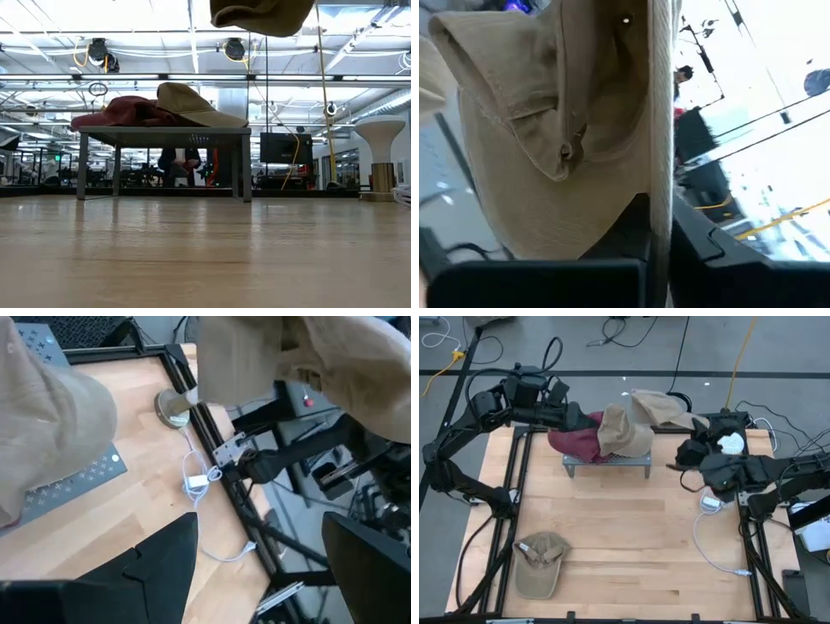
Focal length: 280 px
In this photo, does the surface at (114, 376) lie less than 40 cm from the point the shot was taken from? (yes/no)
No
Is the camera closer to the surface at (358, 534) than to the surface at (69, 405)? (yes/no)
Yes
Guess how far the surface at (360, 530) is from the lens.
8.1 cm
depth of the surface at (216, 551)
69.7 cm
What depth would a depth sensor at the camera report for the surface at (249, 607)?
73.9 cm
